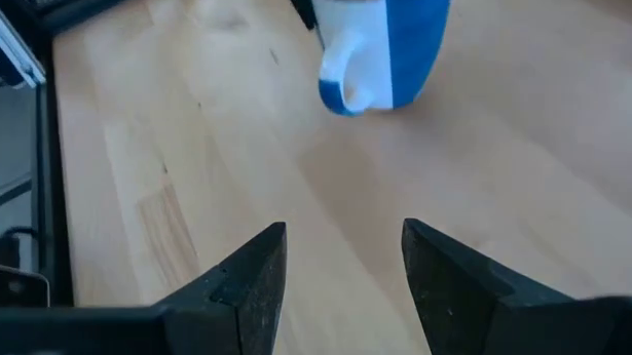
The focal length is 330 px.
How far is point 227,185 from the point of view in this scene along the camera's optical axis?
263mm

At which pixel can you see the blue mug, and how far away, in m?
(397, 46), 0.197 m

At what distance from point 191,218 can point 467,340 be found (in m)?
0.22

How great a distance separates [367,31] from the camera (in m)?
0.19

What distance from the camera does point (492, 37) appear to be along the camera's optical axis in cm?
28.4

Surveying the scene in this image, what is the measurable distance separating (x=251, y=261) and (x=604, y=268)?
200 millimetres

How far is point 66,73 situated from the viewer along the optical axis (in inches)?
16.25

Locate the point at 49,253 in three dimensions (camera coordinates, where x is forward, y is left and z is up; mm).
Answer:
(259, 209, -60)

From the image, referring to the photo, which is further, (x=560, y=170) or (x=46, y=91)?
(x=46, y=91)

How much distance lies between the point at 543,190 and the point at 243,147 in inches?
8.56

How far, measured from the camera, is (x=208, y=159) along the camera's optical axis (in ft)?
0.92

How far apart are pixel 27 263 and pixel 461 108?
0.35m

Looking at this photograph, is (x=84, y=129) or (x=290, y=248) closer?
(x=290, y=248)

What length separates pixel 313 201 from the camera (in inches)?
9.36

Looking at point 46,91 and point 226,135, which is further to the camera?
point 46,91

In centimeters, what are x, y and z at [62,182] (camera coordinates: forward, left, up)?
(31.2, 24.0, -0.4)

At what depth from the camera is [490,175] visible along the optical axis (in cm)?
21.9

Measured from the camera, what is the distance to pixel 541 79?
25.0cm
